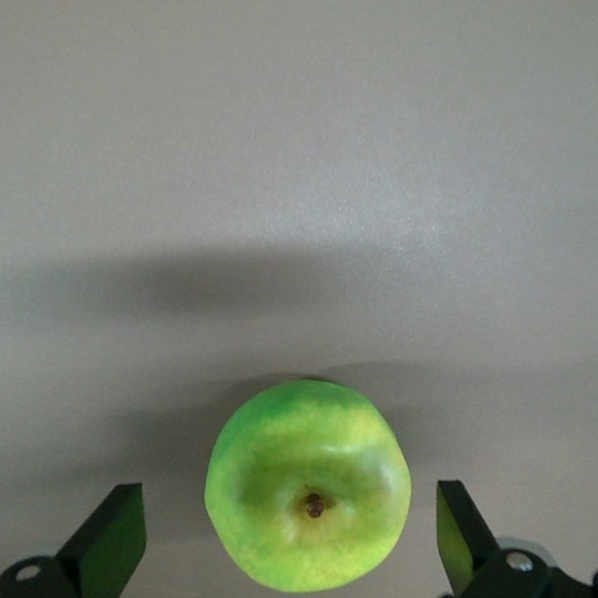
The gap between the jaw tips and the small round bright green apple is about 2cm.
